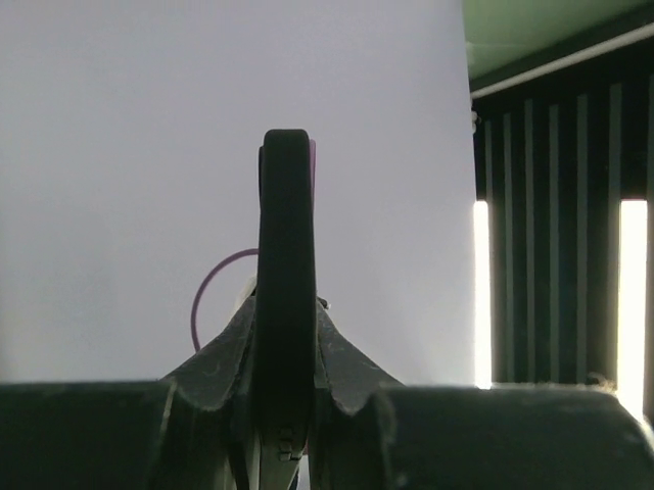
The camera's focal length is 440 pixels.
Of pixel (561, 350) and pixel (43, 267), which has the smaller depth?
It looks like pixel (43, 267) is nearer.

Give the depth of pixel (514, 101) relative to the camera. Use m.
Somewhere near 2.448 meters.

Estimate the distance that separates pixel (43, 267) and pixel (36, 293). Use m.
I get 0.046 meters.

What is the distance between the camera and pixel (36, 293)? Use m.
Its depth is about 0.715 meters.

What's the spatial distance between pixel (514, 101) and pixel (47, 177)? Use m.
About 2.377 meters apart.

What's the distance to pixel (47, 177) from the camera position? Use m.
It's 0.707 meters away.

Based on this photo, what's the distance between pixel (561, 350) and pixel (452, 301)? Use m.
It's about 1.684 meters.

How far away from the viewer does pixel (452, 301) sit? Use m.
Approximately 0.969 meters.

